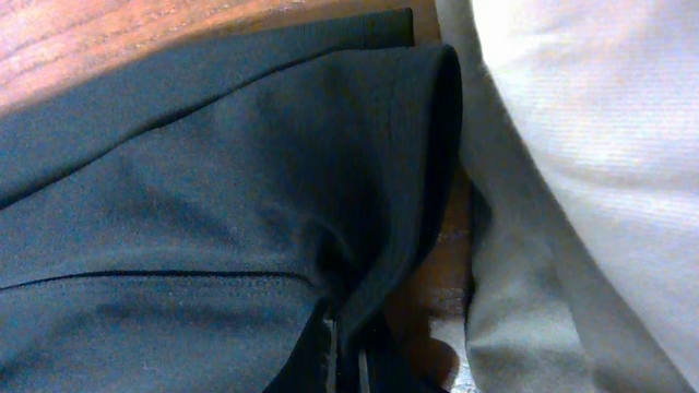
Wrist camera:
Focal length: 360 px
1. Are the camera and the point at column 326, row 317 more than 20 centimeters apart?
no
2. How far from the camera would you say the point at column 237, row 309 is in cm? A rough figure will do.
11
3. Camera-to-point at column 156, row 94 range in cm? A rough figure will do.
10
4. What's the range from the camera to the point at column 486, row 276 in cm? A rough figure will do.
9
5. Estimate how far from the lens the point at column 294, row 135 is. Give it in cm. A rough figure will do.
10
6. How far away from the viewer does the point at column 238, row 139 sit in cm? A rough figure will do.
10
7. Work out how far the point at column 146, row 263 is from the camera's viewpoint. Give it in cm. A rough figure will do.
12
